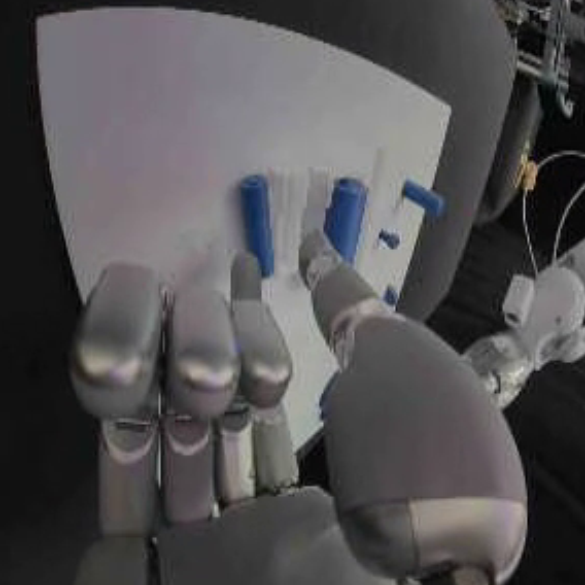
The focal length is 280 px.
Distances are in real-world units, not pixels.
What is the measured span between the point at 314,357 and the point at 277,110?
0.647ft

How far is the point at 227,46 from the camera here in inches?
4.20

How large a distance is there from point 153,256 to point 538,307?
1.352ft

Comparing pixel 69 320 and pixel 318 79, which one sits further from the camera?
pixel 318 79

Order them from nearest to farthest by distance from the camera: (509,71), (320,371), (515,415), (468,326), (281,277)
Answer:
(281,277) → (320,371) → (509,71) → (515,415) → (468,326)

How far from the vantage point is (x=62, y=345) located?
10.7 cm

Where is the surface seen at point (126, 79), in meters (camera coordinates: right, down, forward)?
(-0.064, -0.068, 0.086)

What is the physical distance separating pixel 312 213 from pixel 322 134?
0.141 ft

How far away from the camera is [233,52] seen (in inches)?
4.34

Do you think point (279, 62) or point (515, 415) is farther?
point (515, 415)

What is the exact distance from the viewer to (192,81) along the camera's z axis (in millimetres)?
105

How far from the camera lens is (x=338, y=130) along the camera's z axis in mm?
175

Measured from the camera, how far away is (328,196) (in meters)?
0.193

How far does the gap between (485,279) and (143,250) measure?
1.948 metres

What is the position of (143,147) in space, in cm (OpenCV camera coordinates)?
(-6.3, -5.1, 10.3)

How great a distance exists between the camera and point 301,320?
23.6cm

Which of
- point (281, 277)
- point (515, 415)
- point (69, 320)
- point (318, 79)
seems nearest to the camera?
point (69, 320)

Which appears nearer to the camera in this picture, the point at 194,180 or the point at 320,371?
the point at 194,180

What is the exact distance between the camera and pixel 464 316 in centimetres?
127.7

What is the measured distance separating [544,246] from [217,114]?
3.139 metres

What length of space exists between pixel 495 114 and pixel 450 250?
0.254 m

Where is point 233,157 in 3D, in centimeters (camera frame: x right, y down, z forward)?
(-3.0, -5.6, 13.5)

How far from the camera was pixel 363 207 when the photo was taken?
0.576 ft
